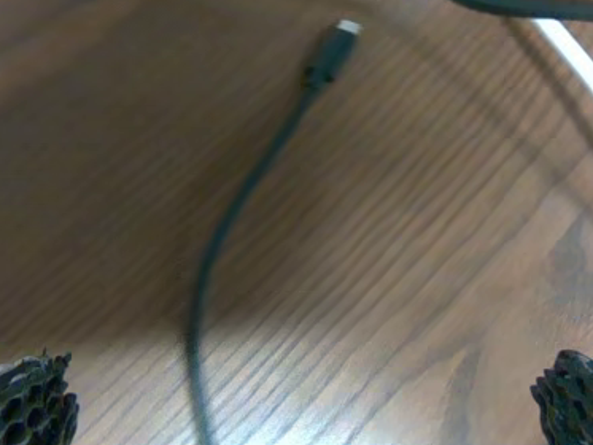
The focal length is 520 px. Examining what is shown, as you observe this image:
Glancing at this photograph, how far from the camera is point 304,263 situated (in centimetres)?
19.2

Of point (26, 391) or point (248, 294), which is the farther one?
point (248, 294)

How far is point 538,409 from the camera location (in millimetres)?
200

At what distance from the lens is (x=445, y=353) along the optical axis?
0.645 ft

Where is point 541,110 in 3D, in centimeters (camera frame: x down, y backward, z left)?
(-5.0, -22.8, -10.9)

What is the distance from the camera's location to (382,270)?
0.650 ft

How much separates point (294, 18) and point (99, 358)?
15.1 cm

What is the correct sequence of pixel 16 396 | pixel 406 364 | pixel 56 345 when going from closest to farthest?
pixel 16 396 → pixel 56 345 → pixel 406 364

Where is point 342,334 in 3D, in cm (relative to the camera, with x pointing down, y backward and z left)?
(4.1, -19.0, -1.7)

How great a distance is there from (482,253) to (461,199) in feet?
0.077

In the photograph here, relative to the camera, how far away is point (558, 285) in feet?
0.697

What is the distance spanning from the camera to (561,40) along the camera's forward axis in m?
0.223

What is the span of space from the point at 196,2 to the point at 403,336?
154 millimetres

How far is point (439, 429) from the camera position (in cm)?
19.0

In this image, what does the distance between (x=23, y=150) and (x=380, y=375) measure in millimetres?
151

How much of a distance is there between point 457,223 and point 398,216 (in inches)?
1.00

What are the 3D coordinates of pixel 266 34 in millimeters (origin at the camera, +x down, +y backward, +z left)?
(-76, -208, 12)

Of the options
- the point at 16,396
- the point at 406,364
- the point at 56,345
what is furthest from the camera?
the point at 406,364

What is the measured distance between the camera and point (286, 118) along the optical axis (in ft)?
0.664

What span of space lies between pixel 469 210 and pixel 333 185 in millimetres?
58

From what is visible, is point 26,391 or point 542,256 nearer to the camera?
point 26,391

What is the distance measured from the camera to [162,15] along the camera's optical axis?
0.658 feet

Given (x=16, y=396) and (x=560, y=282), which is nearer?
(x=16, y=396)
